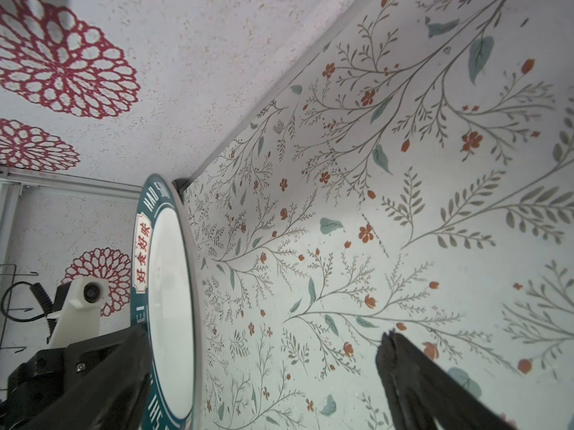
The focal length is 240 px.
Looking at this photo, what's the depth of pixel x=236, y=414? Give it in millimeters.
Around 387 millimeters.

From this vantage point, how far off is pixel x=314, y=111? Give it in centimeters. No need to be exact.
Estimated at 32 centimeters.

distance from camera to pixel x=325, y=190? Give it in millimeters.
That's 292 millimeters.

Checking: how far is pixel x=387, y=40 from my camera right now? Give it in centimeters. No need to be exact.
Close to 25 centimeters.

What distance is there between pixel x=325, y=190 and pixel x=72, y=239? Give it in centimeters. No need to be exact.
Estimated: 68 centimeters.

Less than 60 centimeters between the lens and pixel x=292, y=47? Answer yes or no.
Yes.

